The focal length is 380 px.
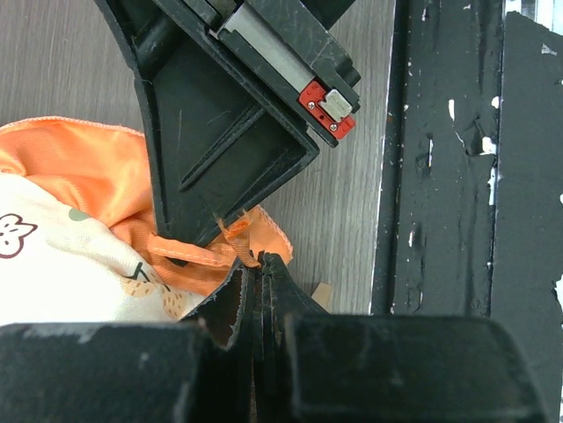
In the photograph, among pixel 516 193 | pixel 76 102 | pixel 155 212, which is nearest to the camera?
pixel 155 212

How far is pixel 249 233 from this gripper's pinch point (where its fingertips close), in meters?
0.017

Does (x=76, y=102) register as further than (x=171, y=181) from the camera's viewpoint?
Yes

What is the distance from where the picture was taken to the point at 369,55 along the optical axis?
0.274 metres

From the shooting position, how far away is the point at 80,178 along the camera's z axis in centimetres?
18.0

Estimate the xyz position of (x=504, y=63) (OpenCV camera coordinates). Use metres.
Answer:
(0.147, -0.098, 0.255)

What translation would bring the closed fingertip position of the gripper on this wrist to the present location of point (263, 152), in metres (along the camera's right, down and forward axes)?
(0.002, -0.041, -0.006)

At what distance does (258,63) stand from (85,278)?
3.70 inches

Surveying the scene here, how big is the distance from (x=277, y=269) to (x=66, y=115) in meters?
0.278

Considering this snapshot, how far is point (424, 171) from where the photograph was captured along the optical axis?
0.261 m

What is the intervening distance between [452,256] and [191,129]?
0.194m

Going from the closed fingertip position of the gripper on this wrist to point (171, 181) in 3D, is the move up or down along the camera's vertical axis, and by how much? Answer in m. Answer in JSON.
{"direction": "up", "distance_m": 0.030}

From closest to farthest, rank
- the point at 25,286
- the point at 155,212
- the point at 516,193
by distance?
1. the point at 25,286
2. the point at 155,212
3. the point at 516,193

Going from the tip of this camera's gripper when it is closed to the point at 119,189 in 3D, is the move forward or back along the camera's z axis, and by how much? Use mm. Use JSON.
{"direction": "forward", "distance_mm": 29}

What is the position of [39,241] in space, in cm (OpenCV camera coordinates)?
(-9.0, 1.1, 13.6)

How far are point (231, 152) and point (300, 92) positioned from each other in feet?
0.127

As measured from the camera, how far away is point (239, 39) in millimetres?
106

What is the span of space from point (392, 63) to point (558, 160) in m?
0.123

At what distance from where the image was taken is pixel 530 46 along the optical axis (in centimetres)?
25.3

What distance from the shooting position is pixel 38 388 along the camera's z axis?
1.18 inches

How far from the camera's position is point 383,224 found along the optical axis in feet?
0.868

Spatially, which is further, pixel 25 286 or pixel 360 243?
pixel 360 243

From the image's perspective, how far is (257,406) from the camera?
0.251ft

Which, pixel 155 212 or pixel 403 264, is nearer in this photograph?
pixel 155 212

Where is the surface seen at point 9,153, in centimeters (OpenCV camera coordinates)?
(-13.1, -2.8, 17.6)

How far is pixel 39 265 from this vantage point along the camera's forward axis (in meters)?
0.130

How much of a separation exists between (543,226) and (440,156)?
7.6 cm
